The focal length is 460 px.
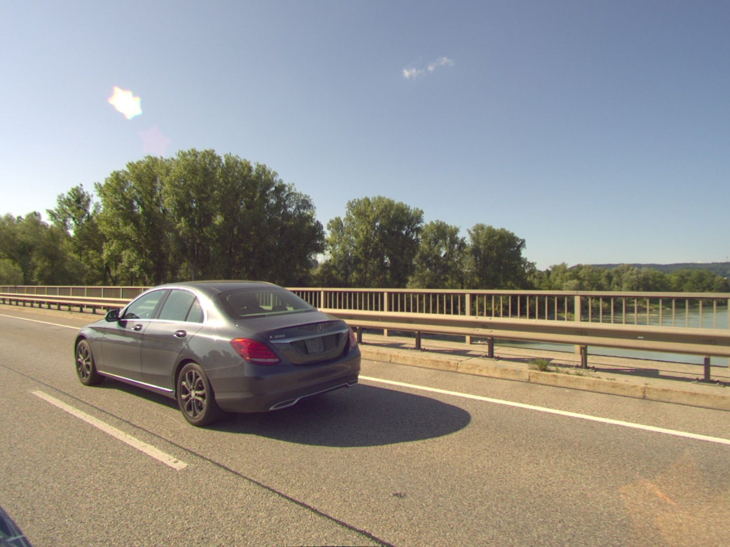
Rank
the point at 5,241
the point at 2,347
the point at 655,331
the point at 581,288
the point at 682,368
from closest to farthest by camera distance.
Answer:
the point at 655,331
the point at 682,368
the point at 581,288
the point at 2,347
the point at 5,241

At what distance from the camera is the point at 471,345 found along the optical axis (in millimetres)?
8295

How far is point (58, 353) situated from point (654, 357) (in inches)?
419

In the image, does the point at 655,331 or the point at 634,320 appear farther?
the point at 634,320

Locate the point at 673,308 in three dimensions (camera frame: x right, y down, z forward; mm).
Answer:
(4365, 487, 6716)

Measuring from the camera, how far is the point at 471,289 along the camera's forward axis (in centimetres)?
859

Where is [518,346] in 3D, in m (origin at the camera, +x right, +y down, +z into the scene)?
(2.65, 1.23, 8.06)

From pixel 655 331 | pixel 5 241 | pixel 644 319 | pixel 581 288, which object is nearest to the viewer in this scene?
pixel 655 331

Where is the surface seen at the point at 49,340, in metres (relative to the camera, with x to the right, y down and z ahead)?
(-7.60, 1.58, 10.56)

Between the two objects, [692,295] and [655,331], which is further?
[692,295]

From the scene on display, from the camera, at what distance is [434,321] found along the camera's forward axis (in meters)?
7.46

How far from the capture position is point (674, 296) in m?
6.74

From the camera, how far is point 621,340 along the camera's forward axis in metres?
5.83

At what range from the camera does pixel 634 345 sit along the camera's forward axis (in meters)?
5.75

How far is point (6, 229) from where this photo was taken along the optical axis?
74.2m

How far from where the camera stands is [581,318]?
6178 mm

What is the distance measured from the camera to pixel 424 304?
9195 mm

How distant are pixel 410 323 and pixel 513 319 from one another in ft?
5.86

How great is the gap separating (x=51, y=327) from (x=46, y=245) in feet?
247

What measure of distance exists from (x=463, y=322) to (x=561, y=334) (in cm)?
145

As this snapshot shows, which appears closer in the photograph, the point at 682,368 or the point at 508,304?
the point at 682,368

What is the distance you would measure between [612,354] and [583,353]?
125 centimetres

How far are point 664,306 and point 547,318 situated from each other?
64.3 inches
